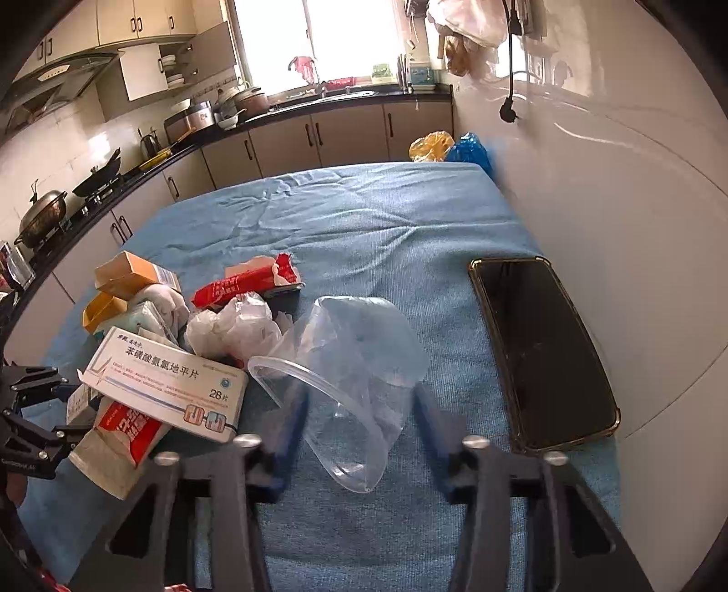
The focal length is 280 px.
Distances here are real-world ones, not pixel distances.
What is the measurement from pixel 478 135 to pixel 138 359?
99.7 cm

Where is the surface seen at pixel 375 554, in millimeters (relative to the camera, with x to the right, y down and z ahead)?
(8, 115, 97)

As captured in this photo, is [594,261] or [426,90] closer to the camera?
[594,261]

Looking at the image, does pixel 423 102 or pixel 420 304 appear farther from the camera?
pixel 423 102

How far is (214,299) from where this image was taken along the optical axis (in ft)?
0.594

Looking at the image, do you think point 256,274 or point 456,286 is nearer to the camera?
point 256,274

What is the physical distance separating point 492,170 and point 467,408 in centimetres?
75.5

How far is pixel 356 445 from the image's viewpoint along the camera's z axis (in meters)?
0.140

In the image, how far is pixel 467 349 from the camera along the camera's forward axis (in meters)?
0.172

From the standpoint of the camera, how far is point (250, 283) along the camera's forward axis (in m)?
0.185

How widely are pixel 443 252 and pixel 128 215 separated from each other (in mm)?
1330

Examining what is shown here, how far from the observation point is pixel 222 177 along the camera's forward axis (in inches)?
55.41

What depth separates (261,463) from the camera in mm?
70

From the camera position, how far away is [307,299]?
22.2 centimetres

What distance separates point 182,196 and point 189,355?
1.504m

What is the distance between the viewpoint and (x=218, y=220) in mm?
372

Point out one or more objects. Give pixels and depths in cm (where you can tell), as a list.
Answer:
- blue cloth [364, 219]: 30.0 cm
- clear plastic bag [351, 378]

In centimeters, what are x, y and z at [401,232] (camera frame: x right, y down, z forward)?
(4.3, -8.2, 27.1)
